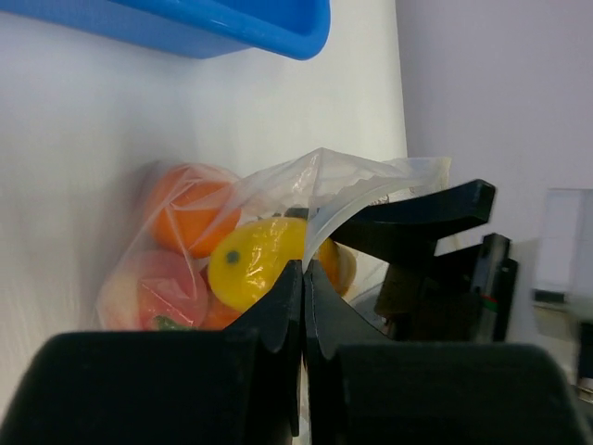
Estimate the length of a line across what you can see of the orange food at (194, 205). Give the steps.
Actual span: about 7.0 cm
Opposite edges: (158, 243), (221, 177)
Apparent span = sqrt((221 - 158)^2 + (243 - 177)^2) = 91 px
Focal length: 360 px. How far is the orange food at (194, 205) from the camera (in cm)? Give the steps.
Depth = focal length * actual span / apparent span = 360 * 7.0 / 91 = 27.7 cm
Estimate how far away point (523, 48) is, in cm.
57.4
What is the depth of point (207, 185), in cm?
28.2
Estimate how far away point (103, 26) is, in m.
0.25
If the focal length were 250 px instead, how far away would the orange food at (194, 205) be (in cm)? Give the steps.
Depth = focal length * actual span / apparent span = 250 * 7.0 / 91 = 19.2 cm
